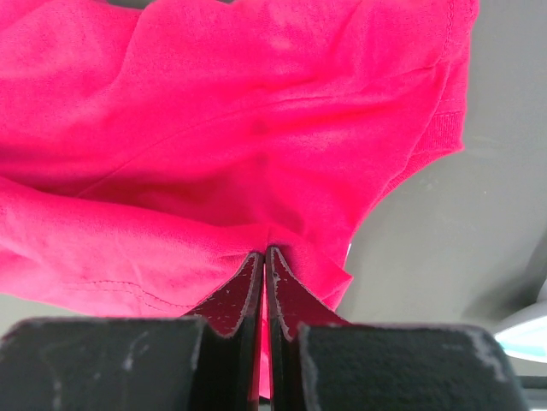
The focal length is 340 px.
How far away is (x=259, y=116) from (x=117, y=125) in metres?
0.071

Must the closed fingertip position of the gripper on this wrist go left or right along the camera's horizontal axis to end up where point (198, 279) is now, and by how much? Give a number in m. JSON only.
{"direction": "left", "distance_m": 0.035}

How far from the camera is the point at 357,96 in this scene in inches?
6.07

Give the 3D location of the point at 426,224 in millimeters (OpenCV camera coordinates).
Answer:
(93, 10, 202)

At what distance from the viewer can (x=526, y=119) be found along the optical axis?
6.85 inches

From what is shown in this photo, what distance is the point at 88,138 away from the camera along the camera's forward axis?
6.68 inches

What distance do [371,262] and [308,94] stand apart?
116 millimetres

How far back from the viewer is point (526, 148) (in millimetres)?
181

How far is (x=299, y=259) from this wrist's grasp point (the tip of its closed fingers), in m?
0.019

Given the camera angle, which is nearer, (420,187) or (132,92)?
(132,92)

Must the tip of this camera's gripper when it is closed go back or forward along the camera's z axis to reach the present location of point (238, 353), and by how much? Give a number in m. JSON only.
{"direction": "back", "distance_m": 0.105}

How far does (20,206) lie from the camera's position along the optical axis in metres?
0.166

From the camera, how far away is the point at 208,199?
0.602ft

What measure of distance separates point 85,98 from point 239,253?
104 mm

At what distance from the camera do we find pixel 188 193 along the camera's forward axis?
18.2 cm

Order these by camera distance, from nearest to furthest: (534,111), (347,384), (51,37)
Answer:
1. (347,384)
2. (51,37)
3. (534,111)

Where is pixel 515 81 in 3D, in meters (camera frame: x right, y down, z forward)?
(0.121, -0.063, 0.166)

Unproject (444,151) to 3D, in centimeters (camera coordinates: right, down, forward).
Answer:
(8.5, -2.8, 16.5)

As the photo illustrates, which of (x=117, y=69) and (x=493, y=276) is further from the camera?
(x=493, y=276)

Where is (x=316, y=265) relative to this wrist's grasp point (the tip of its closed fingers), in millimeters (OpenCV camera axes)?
(25, 8, 16)

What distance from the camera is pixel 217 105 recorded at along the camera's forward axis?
161 millimetres

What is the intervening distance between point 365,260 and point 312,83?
4.59 inches

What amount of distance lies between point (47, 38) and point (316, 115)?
0.127m

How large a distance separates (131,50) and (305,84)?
0.254 ft

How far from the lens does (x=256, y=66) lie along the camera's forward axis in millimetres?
152

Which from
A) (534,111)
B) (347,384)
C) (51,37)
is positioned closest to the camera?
(347,384)
